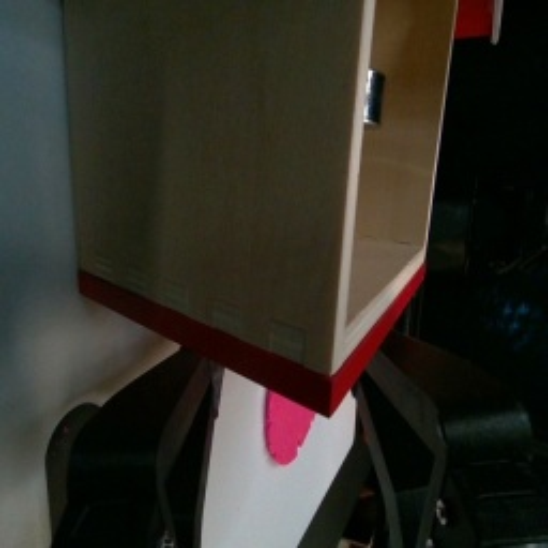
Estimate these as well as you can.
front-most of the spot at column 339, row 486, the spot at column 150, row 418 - the spot at column 150, row 418
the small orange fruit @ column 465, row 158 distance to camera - not visible
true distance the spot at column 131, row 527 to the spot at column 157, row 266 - 4.1 centimetres
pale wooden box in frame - yes
